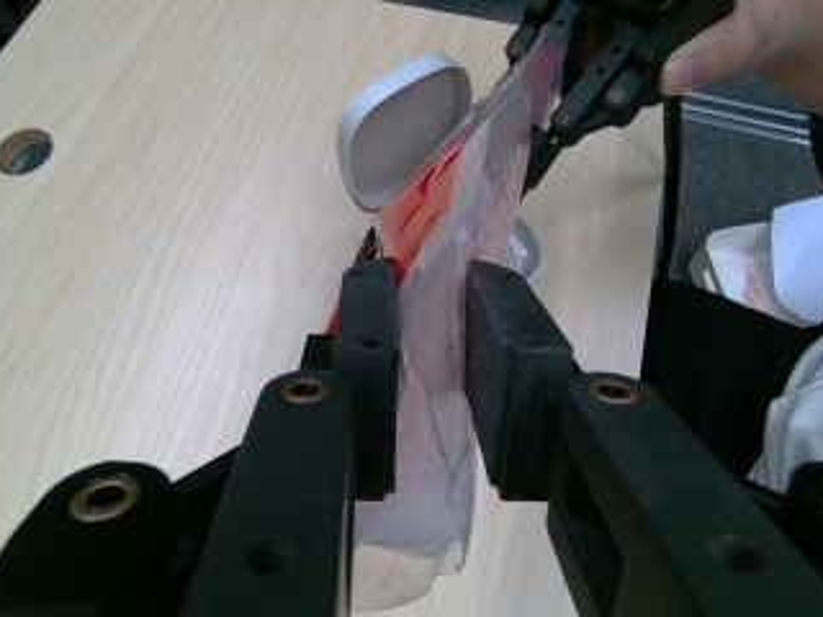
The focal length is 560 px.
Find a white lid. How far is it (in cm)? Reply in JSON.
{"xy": [399, 119], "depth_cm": 27.2}
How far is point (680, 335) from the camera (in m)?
0.468
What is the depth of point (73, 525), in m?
0.056
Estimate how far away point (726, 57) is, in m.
0.239
